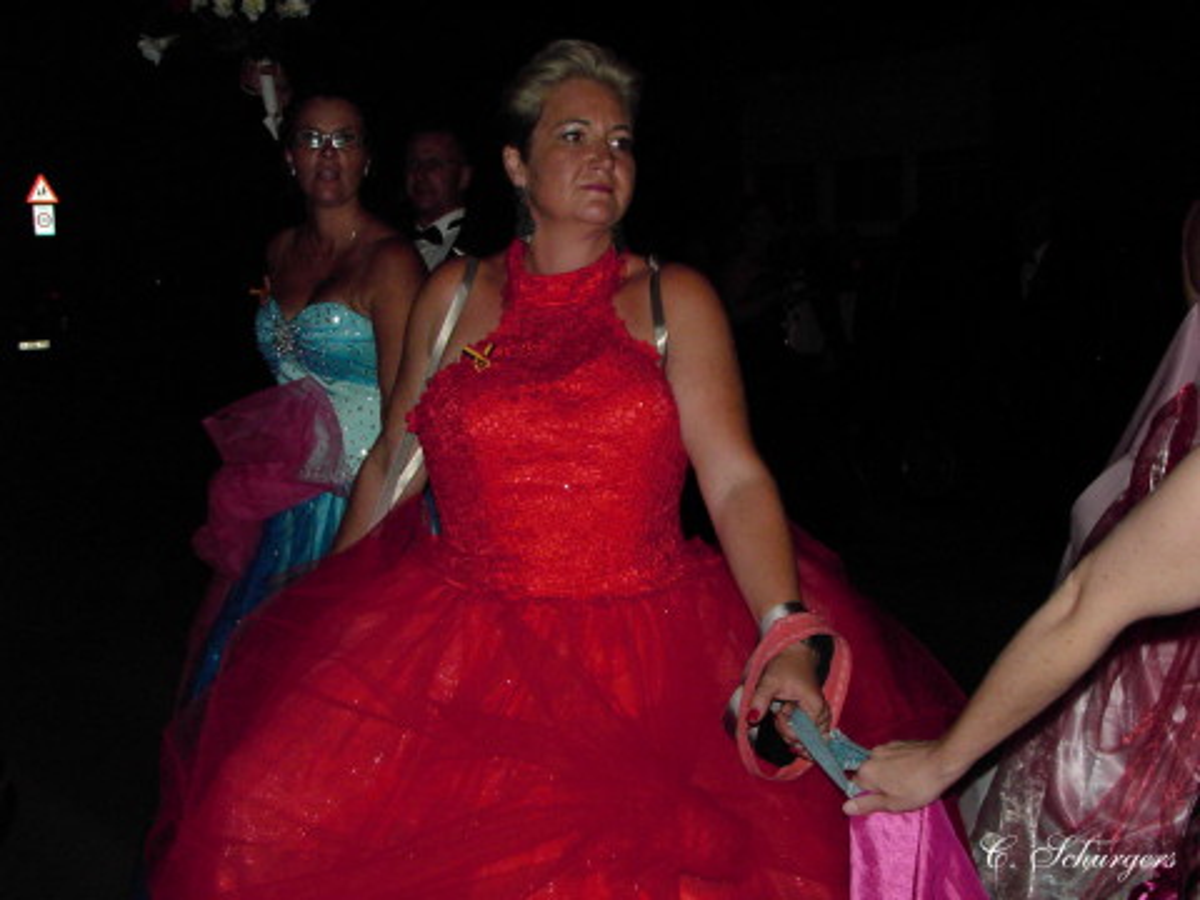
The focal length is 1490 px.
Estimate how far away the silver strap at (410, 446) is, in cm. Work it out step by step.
Endpoints: (468, 257), (390, 512)
Physical size ≈ 36.2 cm
Size in the image = √((468 - 390)² + (512 - 257)²) = 267 px
Depth = focal length · physical size / size in the image = 1490 · 36.2 / 267 = 202.0 cm
